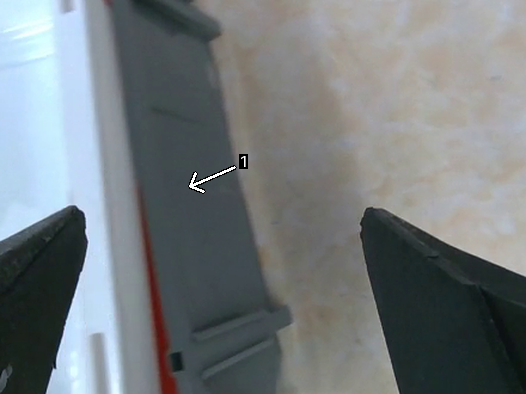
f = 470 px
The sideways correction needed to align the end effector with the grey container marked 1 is 0.036m left.
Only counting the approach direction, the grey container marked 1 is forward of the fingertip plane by 0.158m.
